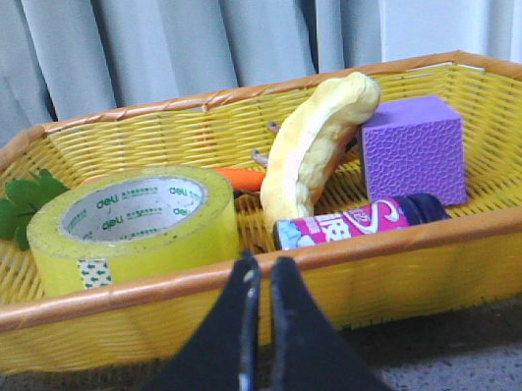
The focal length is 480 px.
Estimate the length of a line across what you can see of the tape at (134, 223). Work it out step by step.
Real span ≈ 10.3 cm
Edges: (28, 245), (233, 205)
Span in the image = sqrt((233 - 28)^2 + (245 - 205)^2) = 209 px
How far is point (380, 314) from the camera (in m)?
0.220
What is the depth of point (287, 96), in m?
0.433
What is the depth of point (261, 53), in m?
0.619
